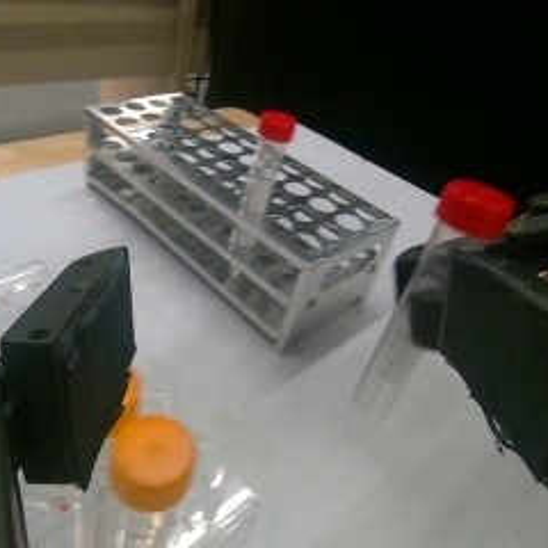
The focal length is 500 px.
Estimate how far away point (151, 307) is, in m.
0.336
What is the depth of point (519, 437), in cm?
7.9
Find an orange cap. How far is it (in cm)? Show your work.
Position in the image: (154, 446)
Edges: (152, 416), (152, 510)
Size in the image = 510 - 416 = 94 px
Real size ≈ 2.1 cm
Distance = focal length × real size / size in the image = 500 × 2.1 / 94 = 11.2 cm
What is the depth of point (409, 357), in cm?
18.1
